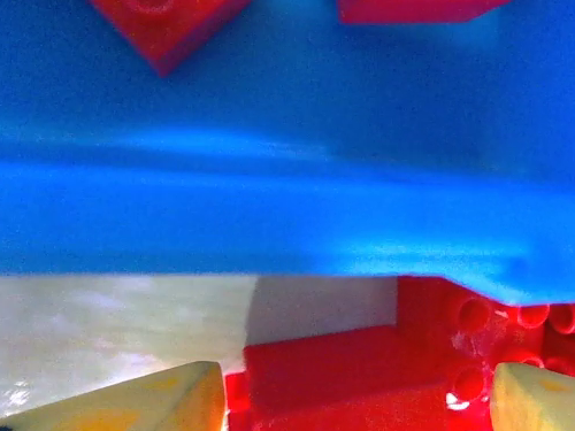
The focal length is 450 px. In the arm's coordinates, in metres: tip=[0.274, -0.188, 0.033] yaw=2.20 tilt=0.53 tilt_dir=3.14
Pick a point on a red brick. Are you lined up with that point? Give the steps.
Red brick: at (342, 400)
Spot straight below the gripper: (357, 356)
Gap right in the image ≈ -0.006 m
Gap up in the image ≈ -0.004 m
Image right, in the arm's axes = (cos(yaw), sin(yaw)) = (cos(2.20), sin(2.20)) = (-0.589, 0.808)
Image up, in the arm's axes = (-sin(yaw), cos(yaw)) = (-0.808, -0.589)
Move = gap right × image right + gap up × image up = -0.006 × (-0.589, 0.808) + (-0.004) × (-0.808, -0.589) = (0.007, -0.002) m
Goal = tip + move = (0.274, -0.188) + (0.007, -0.002) = (0.281, -0.190) m
Distance to move = √(0.007² + (-0.002)²) = 0.007 m
Lined up (within 0.02 m)? 0.007 < 0.02, so yes
